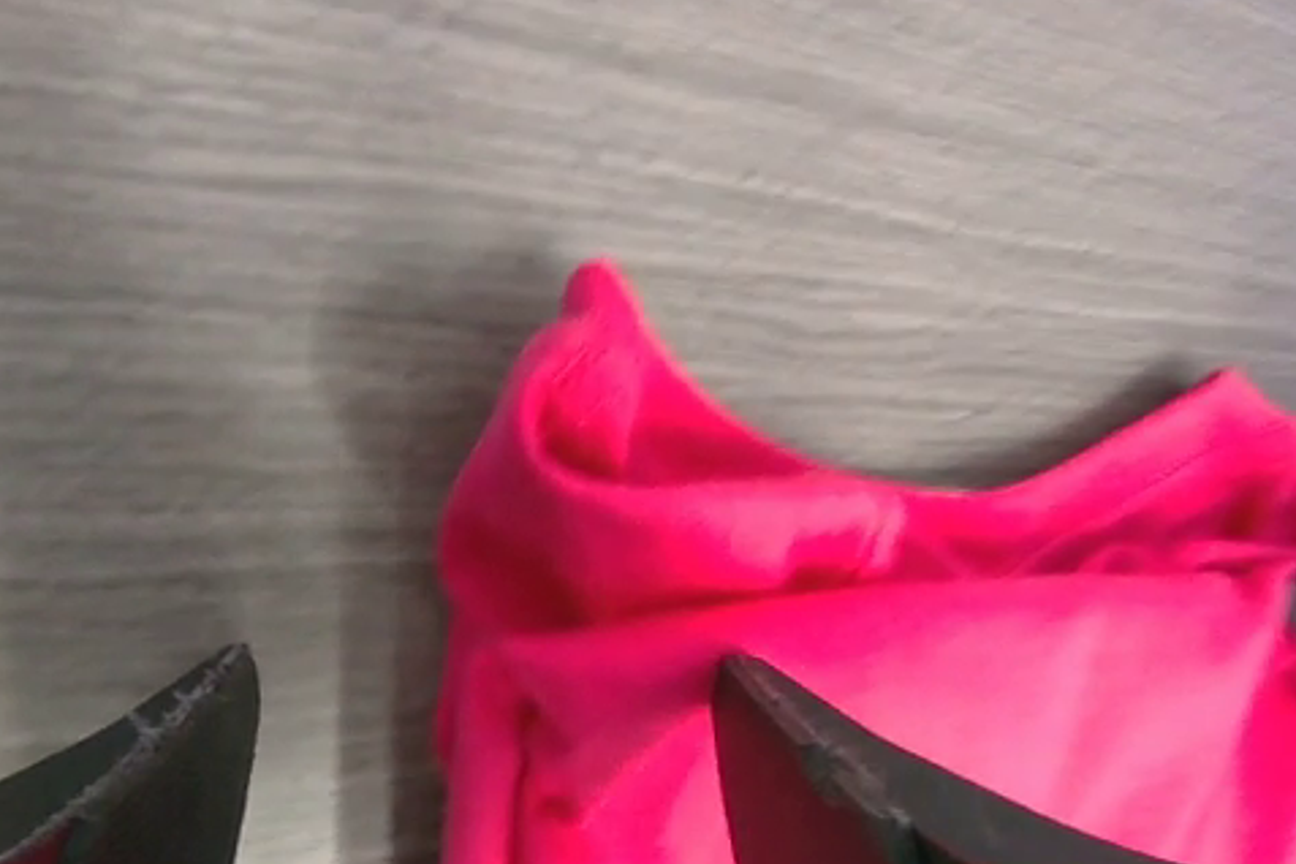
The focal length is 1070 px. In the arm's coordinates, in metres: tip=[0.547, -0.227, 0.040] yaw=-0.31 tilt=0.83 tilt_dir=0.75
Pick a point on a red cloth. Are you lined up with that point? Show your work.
Red cloth: at (1071, 637)
Going straight down, the gripper lands at: (492, 671)
Offset right in the image ≈ 0.105 m
Offset up in the image ≈ -0.004 m
Image right, in the arm's axes = (cos(yaw), sin(yaw)) = (cos(-0.31), sin(-0.31)) = (0.952, -0.305)
Image up, in the arm's axes = (-sin(yaw), cos(yaw)) = (0.305, 0.952)
Move = offset right · image right + offset up · image up = 0.105 · (0.952, -0.305) + (-0.004) · (0.305, 0.952) = (0.099, -0.036) m
Goal = tip + move = (0.547, -0.227) + (0.099, -0.036) = (0.646, -0.263) m
Length of the move = √(0.099² + (-0.036)²) = 0.105 m
Lined up (within 0.02 m)? 0.105 ≥ 0.02, so no
